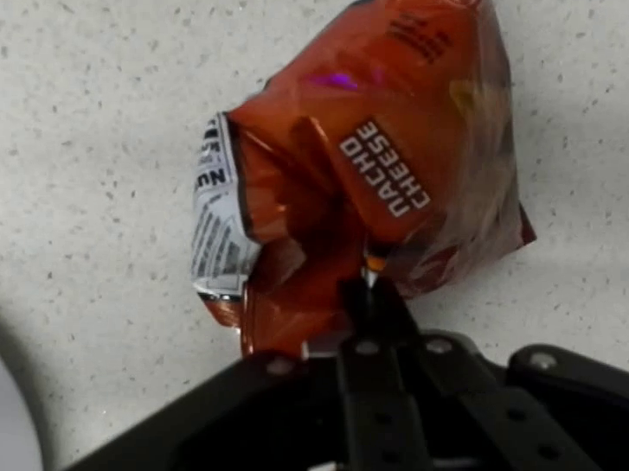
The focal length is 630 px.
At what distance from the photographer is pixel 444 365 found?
0.12 meters

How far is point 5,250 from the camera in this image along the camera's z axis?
0.23 m

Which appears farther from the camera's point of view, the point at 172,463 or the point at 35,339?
the point at 35,339

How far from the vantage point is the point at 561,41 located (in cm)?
24.0

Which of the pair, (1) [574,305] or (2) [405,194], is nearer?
(2) [405,194]

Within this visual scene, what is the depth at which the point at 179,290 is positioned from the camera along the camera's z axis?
0.25 metres

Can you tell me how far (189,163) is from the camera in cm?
22.7

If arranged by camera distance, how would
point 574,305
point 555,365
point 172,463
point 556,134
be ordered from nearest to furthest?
point 172,463 < point 555,365 < point 556,134 < point 574,305

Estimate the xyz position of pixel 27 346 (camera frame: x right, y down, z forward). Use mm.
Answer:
(-116, 45, 243)

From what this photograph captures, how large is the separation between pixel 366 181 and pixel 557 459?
2.87 inches

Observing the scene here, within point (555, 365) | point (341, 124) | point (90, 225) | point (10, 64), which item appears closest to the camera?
point (555, 365)

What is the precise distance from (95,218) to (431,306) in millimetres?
144

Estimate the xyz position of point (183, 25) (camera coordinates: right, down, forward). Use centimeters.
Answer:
(-4.3, -6.9, 20.7)

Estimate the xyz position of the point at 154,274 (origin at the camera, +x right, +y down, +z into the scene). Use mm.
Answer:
(-63, 15, 242)

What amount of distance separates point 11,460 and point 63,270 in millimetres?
89

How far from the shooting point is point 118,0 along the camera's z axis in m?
0.20

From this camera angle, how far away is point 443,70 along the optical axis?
15.3cm

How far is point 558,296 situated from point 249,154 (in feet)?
0.64

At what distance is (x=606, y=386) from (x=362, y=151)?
67mm

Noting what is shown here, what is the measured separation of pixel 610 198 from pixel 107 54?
206 mm

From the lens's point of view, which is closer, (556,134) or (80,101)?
(80,101)

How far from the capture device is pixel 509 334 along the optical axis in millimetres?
294

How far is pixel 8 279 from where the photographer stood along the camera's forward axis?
0.23 meters
